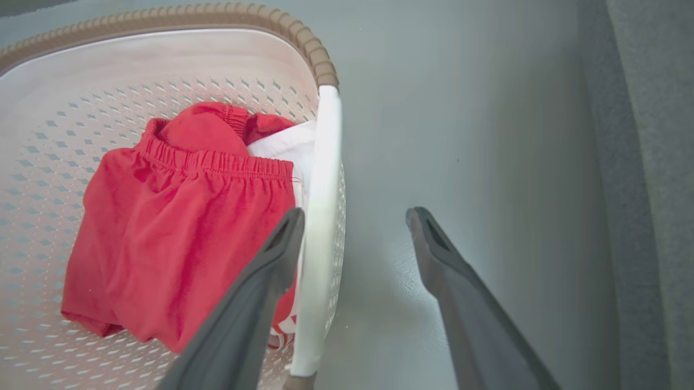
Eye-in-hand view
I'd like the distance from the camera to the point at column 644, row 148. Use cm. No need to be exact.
It's 12 cm away.
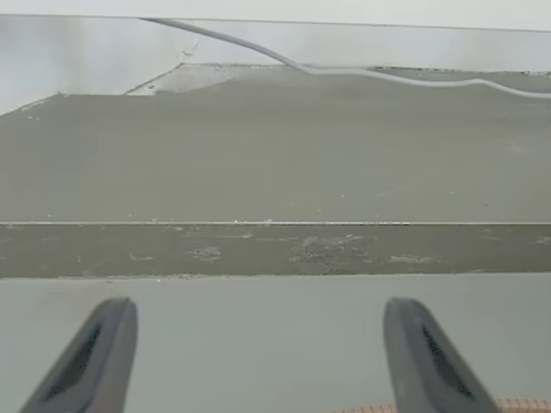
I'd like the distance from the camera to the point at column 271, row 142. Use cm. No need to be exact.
It's 73 cm away.
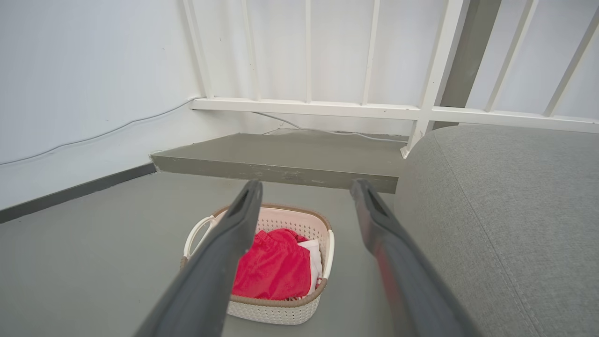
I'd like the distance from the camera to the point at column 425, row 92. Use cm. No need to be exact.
It's 73 cm away.
